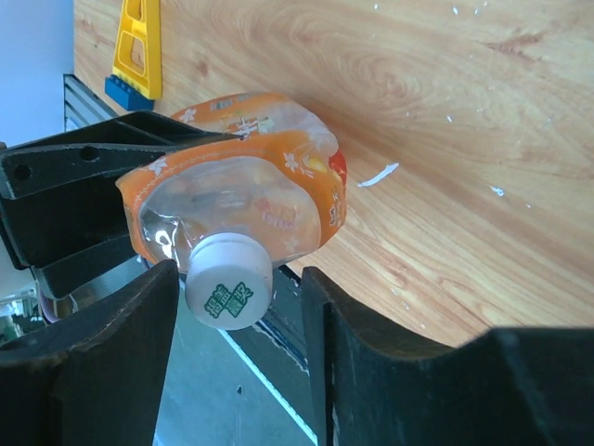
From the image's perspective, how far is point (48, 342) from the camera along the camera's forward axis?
6.8cm

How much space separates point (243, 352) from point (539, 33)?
1.152ft

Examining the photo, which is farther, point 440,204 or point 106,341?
point 440,204

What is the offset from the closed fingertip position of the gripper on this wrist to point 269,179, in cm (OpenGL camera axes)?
(1.1, 3.5, -1.8)

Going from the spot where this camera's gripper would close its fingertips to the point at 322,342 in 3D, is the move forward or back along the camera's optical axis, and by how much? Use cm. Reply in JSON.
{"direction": "back", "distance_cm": 5.4}

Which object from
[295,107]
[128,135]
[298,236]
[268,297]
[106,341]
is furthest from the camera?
[295,107]

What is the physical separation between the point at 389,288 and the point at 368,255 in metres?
0.026

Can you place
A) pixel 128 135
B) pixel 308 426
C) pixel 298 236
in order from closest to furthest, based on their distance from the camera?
pixel 298 236 < pixel 128 135 < pixel 308 426

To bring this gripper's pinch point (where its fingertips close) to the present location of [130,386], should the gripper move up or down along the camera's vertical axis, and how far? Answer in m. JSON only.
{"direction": "down", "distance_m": 0.020}

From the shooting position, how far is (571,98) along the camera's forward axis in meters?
0.190

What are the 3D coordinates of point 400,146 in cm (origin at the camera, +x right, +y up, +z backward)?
(6.2, 4.7, -25.0)

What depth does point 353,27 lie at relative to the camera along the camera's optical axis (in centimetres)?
25.5

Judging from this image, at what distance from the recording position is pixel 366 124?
0.862 ft

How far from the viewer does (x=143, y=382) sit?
0.319ft

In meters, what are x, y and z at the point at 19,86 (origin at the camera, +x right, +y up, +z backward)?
(-0.434, 0.213, -0.574)

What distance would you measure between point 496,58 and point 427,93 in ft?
0.121

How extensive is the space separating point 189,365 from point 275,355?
0.602 ft

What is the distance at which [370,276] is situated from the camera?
28.5 cm

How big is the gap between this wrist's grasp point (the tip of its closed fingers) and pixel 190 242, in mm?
22

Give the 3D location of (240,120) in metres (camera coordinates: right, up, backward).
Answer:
(-0.034, 0.062, -0.238)

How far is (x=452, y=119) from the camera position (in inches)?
8.90

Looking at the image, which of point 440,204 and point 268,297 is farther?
point 440,204

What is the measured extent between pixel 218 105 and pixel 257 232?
14.0 cm

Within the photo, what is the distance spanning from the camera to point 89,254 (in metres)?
0.205

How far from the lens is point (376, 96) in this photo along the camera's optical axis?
0.254 meters

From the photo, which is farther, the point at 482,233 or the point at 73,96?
the point at 73,96

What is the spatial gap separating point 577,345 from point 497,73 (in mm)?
206
